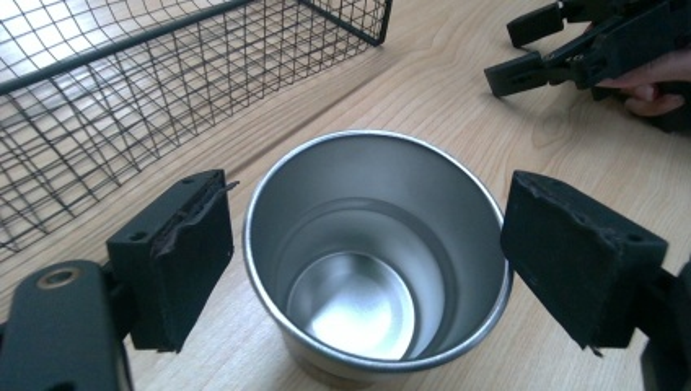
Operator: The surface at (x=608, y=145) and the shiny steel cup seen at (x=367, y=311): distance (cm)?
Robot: I get 22.4 cm.
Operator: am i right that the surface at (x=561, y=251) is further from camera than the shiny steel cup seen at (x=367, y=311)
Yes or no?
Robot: no
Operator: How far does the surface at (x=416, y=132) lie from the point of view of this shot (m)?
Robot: The camera is 0.248 m from the surface at (x=416, y=132).
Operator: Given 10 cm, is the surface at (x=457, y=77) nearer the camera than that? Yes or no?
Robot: no
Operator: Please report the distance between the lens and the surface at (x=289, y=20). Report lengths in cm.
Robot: Approximately 31.3 cm.
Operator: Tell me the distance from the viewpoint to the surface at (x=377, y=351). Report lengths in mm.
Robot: The depth is 155 mm.
